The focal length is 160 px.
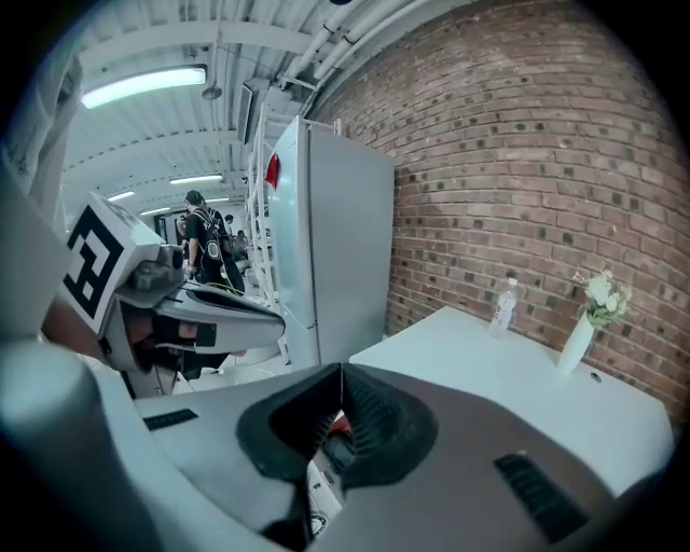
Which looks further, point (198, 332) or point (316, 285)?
point (316, 285)

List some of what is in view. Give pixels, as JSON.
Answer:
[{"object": "bottle", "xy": [500, 305]}]

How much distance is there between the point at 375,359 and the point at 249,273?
2.765 meters

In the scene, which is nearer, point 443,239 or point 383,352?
point 383,352

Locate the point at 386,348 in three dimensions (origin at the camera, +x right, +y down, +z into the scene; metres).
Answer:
(0.130, 0.207, 0.470)

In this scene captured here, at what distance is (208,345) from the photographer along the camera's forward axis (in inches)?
3.34

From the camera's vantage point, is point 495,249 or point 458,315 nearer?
point 495,249

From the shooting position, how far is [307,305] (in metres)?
0.644

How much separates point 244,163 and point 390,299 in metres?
3.756

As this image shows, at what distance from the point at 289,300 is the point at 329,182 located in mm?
578

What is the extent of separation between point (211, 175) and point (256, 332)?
4036mm

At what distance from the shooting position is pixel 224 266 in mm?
1351

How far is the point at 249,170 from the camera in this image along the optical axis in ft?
4.652

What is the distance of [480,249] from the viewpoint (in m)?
0.553

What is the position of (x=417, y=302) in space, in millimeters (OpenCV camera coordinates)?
(414, 120, 866)

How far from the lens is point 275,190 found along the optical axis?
0.685 m

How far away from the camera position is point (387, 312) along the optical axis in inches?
42.44

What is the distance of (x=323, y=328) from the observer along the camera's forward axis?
731 millimetres
